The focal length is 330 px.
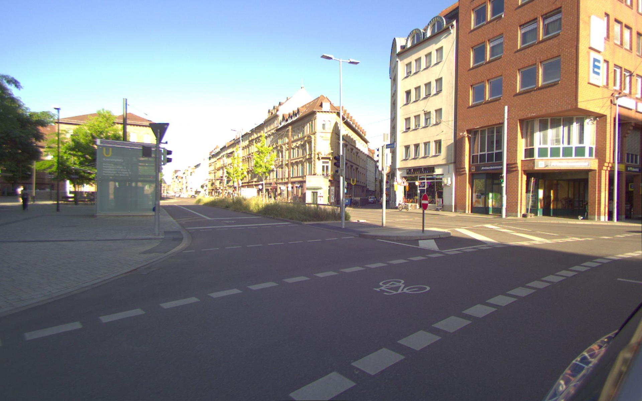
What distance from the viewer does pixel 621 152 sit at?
23.5m

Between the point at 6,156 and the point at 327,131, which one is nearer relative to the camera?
the point at 6,156

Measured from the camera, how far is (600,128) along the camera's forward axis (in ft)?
79.1

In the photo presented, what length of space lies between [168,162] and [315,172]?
148 feet

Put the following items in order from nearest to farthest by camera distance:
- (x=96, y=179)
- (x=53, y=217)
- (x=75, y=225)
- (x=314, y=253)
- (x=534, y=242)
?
(x=314, y=253)
(x=534, y=242)
(x=75, y=225)
(x=96, y=179)
(x=53, y=217)

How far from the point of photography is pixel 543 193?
27536mm

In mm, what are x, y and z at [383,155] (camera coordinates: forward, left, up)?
(16011, -3236, 1910)

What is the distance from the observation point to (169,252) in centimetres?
944

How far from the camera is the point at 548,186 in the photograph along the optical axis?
27.9 m

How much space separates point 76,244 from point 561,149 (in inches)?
1163

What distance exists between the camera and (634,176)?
32168mm

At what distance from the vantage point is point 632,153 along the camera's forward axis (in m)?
26.8

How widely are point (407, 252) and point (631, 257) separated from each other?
17.1ft

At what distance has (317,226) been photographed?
53.8 feet

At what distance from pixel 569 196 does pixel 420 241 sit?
2664 centimetres

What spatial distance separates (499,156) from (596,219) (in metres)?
7.80

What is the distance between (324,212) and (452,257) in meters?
10.2

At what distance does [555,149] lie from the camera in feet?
80.7

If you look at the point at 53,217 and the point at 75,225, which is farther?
the point at 53,217

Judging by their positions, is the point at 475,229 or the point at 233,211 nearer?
the point at 475,229

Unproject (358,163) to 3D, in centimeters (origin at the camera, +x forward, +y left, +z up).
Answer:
(7708, -973, 745)

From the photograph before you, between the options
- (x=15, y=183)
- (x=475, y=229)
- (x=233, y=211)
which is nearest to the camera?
(x=475, y=229)

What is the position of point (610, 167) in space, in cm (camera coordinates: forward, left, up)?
(2397, -2120, 205)
